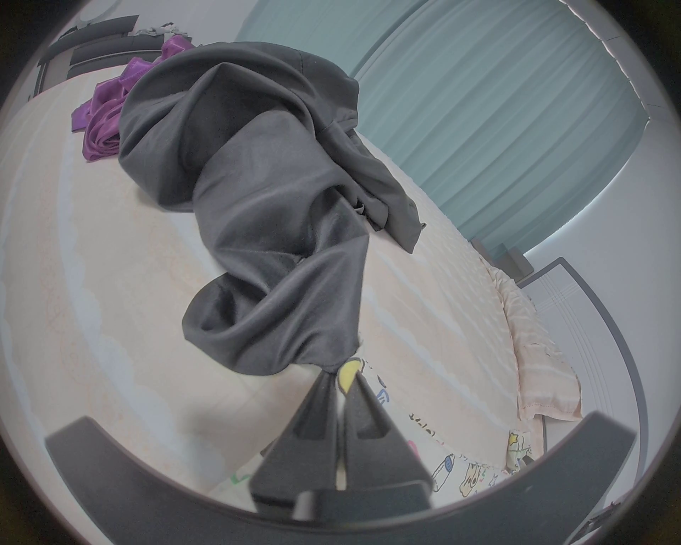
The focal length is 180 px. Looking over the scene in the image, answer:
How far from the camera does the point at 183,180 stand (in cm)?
9.6

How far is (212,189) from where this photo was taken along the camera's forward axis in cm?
9.2

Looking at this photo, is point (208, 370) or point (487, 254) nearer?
point (208, 370)

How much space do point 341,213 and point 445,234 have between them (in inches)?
22.09

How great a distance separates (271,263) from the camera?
0.292ft

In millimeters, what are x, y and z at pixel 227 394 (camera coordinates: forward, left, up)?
(70, 53, -58)

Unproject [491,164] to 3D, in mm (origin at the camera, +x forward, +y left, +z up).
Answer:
(856, -980, 694)

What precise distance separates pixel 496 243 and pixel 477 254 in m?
0.514

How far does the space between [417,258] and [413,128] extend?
3.857 ft

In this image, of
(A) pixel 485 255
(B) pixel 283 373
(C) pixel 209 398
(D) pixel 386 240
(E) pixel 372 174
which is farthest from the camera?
(A) pixel 485 255

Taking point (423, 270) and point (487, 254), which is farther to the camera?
point (487, 254)

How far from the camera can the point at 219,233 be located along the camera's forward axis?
77 mm

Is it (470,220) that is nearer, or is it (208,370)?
(208,370)

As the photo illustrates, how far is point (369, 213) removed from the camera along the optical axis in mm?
202

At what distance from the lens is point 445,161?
0.980m

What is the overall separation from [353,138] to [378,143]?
116.0 centimetres

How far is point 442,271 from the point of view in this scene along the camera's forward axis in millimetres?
325

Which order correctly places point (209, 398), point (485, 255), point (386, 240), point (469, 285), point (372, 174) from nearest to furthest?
point (209, 398)
point (372, 174)
point (386, 240)
point (469, 285)
point (485, 255)

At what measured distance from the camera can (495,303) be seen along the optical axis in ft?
1.673

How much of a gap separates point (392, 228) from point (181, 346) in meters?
0.248

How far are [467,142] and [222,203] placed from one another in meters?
1.401

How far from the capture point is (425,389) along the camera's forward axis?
0.139 metres

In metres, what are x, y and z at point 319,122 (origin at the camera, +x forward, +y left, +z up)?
(0.119, 0.015, 0.117)
